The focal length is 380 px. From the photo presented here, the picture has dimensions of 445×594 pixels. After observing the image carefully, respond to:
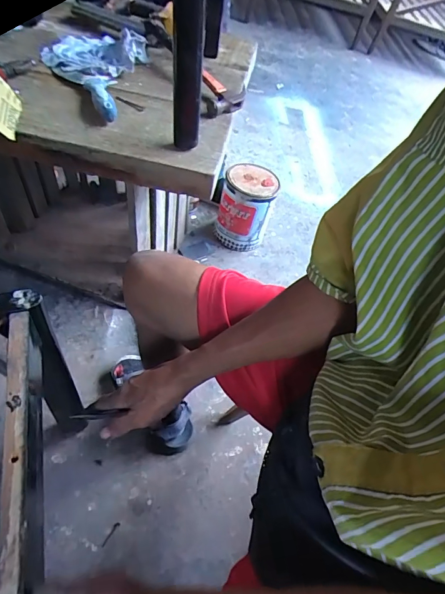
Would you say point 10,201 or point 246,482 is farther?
point 10,201

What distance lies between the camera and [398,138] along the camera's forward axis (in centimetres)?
236.4

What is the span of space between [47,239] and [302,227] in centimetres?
83.3

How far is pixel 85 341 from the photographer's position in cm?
92.4

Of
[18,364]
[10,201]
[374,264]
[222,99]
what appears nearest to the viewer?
[374,264]

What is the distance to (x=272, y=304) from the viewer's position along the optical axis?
0.383 m

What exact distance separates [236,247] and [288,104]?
133.8cm

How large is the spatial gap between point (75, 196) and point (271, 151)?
3.380 ft

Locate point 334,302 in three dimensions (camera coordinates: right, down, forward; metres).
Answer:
(0.102, 0.005, 0.346)

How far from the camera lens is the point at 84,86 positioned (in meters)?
0.624

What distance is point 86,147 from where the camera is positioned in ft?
1.828

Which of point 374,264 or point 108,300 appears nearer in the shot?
point 374,264

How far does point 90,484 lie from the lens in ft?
2.438

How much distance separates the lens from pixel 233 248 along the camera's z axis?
47.50 inches

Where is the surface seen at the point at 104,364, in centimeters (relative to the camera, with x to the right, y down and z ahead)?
(-27.7, 16.0, 89.7)

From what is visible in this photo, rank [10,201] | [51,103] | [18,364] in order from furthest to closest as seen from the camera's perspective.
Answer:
[10,201] → [51,103] → [18,364]

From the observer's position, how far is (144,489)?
0.757 m

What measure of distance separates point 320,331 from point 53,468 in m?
0.650

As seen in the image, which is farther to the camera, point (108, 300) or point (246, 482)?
point (108, 300)

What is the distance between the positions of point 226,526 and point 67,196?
970mm

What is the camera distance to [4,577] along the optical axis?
310 mm

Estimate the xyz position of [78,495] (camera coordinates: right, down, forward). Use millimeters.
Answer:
(-275, 379, 728)

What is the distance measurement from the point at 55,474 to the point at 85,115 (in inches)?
25.75
